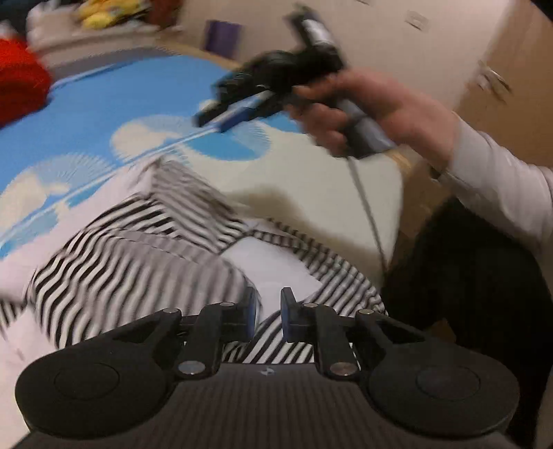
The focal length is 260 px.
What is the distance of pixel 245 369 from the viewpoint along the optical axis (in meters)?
0.060

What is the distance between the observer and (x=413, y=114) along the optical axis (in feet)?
0.746

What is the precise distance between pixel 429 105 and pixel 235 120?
9.03 inches

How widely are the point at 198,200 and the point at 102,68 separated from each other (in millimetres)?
884

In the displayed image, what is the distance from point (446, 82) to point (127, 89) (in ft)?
4.687

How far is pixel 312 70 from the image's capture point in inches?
8.71

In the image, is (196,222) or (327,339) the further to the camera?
(196,222)

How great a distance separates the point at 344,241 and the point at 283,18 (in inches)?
53.75

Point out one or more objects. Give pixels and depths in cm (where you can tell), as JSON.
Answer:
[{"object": "black-and-white striped garment", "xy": [145, 263]}, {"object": "blue patterned bed cover", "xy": [114, 100], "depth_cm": 57.8}]

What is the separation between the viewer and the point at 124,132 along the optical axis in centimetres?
49.4

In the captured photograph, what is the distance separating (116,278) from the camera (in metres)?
0.264

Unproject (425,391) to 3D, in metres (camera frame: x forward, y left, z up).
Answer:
(0.044, -0.037, -0.039)

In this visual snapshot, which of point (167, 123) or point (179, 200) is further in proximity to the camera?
point (167, 123)

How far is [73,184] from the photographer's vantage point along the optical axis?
13.94 inches

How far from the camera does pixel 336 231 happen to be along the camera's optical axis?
50.5cm

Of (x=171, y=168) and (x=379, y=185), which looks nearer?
(x=171, y=168)

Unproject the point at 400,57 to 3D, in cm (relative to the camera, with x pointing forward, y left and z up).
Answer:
(96.4, -66.6, 88.9)

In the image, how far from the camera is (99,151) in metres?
0.429
